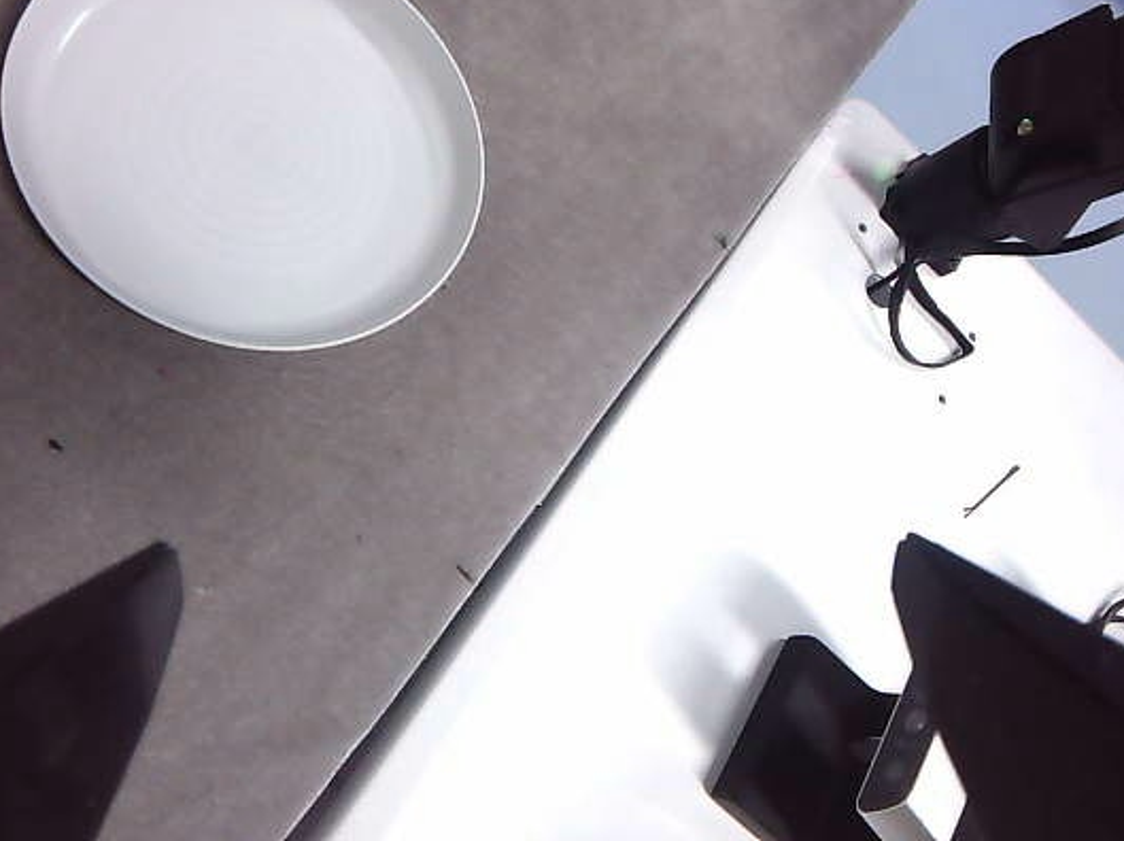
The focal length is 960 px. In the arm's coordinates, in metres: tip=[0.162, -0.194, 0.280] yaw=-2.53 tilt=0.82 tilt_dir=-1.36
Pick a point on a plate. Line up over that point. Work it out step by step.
Plate: at (58, 11)
Going straight down, the gripper lands at: (260, 668)
Offset right in the picture ≈ -0.102 m
Offset up in the picture ≈ 0.233 m
Picture right, in the arm's axes = (cos(yaw), sin(yaw)) = (cos(-2.53), sin(-2.53)) = (-0.819, -0.574)
Picture up, in the arm's axes = (-sin(yaw), cos(yaw)) = (0.574, -0.819)
Move = offset right × picture right + offset up × picture up = -0.102 × (-0.819, -0.574) + 0.233 × (0.574, -0.819) = (0.217, -0.132) m
Target = tip + move = (0.162, -0.194) + (0.217, -0.132) = (0.379, -0.326) m
Distance to move = √(0.217² + (-0.132)²) = 0.254 m
Already lined up (within 0.02 m)? 0.254 ≥ 0.02, so no
